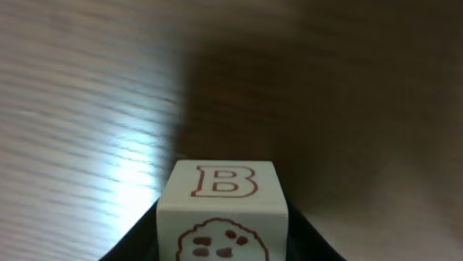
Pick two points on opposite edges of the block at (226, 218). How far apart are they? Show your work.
Actual size ≈ 3.1 cm
Endpoints: (156, 218), (287, 218)
Apparent size = 287 - 156 = 131 px
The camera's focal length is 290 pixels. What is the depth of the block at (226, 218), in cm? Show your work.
Depth = focal length * actual size / apparent size = 290 * 3.1 / 131 = 6.9 cm
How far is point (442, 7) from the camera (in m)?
0.08
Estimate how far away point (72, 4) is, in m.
0.09
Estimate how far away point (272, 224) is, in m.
0.07
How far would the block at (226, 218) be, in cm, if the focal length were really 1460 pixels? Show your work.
Depth = focal length * actual size / apparent size = 1460 * 3.1 / 131 = 34.5 cm
